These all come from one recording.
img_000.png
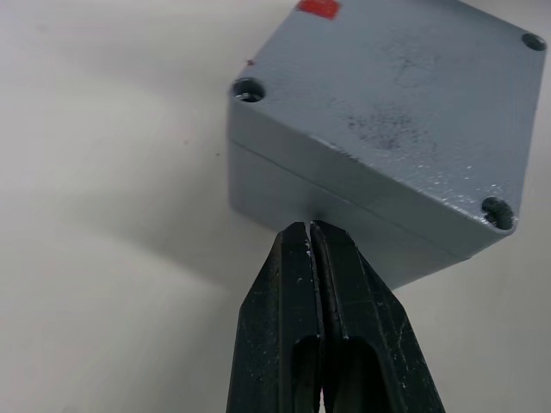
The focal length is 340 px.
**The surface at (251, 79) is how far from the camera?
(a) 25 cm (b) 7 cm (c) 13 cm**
b

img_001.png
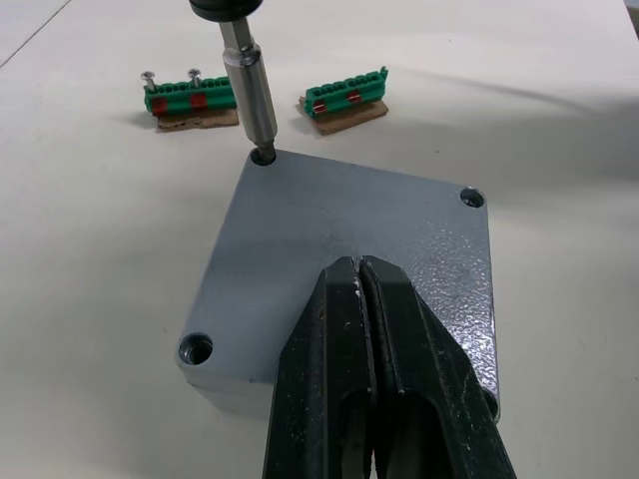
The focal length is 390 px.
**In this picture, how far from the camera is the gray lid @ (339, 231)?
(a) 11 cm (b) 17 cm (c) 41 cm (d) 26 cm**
a

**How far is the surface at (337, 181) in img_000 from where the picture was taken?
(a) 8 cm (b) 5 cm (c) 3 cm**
a

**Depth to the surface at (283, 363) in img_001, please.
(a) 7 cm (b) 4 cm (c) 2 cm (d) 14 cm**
a

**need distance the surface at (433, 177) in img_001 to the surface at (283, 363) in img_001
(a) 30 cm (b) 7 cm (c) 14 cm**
c

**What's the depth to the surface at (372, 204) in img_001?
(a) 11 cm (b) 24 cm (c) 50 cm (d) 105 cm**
a

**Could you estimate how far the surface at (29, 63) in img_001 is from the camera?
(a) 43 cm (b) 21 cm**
b

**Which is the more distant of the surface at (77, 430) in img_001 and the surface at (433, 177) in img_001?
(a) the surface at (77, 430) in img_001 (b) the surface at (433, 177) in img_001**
b

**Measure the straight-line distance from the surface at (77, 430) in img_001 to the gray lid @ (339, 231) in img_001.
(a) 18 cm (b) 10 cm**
b

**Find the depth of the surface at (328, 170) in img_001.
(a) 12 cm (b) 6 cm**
a

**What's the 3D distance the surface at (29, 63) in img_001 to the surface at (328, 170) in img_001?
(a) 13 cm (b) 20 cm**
b

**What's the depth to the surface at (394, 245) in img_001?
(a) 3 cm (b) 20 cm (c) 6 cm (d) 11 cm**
d

